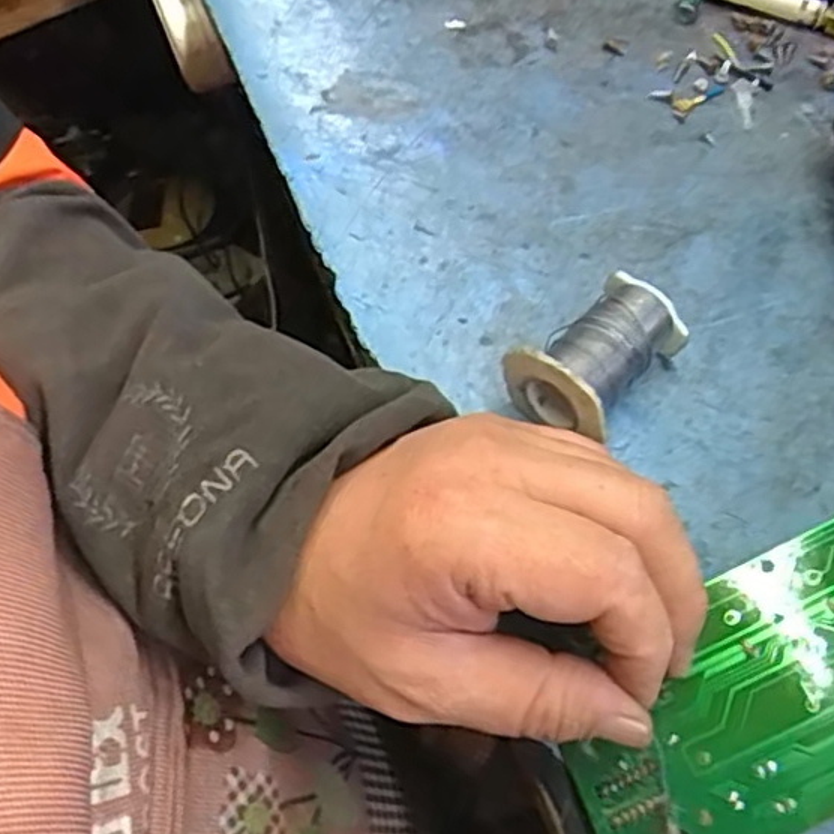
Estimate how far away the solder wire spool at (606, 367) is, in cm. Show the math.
Edges: (649, 284), (534, 423)
Actual size ≈ 6.8 cm
Apparent size = √((649 - 534)² + (423 - 284)²) = 180 px
Focal length ≈ 840 px
Depth = focal length · actual size / apparent size = 840 · 6.8 / 180 = 31.7 cm
